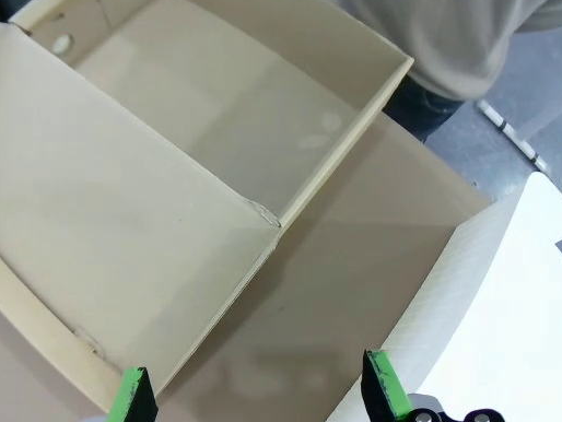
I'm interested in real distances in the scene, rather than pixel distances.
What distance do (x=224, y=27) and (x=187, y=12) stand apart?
4.8 centimetres

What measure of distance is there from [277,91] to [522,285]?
1.007ft

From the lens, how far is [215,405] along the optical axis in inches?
13.23

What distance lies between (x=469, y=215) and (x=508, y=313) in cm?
11.2

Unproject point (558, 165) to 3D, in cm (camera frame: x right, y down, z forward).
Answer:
(104.5, -19.0, 124.4)

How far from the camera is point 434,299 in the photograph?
0.309m

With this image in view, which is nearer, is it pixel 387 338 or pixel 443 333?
pixel 443 333

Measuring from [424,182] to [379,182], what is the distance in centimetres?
4.9

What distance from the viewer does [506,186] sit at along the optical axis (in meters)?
1.211

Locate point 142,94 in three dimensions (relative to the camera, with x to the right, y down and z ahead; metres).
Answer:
(-0.141, -0.123, 0.386)

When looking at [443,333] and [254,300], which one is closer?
[443,333]

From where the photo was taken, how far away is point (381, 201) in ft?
1.272

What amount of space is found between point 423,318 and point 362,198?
0.137 m

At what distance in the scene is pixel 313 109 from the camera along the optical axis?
402 millimetres

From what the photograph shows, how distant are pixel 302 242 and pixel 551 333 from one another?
10.60 inches

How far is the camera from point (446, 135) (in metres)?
1.255

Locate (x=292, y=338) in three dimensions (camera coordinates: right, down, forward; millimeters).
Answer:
(11, 116, 352)

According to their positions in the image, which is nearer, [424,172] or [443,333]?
[443,333]

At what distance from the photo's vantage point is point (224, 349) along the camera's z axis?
350 mm

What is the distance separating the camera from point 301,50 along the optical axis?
1.266 ft

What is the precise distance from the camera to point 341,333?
0.352 meters
